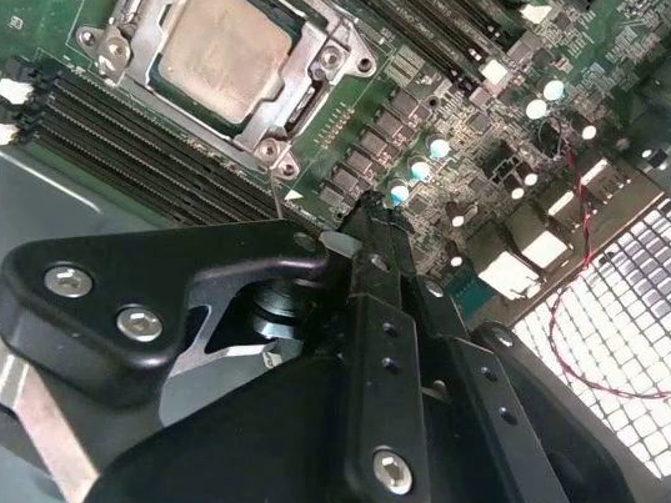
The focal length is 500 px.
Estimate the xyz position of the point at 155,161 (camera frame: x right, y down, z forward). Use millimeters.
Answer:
(-79, -40, 220)

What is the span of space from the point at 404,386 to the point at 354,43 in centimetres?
15.3

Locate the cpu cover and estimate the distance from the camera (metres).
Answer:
(166, 0), 0.181 metres

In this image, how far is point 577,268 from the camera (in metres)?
0.204

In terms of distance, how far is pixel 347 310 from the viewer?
0.098 m

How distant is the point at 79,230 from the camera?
0.217m

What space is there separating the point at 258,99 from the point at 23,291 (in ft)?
0.492

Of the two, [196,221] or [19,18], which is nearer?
[19,18]

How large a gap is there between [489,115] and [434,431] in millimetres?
160

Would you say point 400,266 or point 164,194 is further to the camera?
point 164,194

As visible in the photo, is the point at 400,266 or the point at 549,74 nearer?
the point at 400,266

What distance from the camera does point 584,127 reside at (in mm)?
199

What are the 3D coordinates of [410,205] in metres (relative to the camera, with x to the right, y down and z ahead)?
(0.035, -0.021, 0.230)

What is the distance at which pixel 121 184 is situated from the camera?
0.227m

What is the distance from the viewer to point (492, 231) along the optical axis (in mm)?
226

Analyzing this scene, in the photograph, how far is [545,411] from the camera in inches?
3.87

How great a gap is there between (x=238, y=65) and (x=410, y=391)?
15.6cm

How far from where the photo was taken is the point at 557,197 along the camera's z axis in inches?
8.37
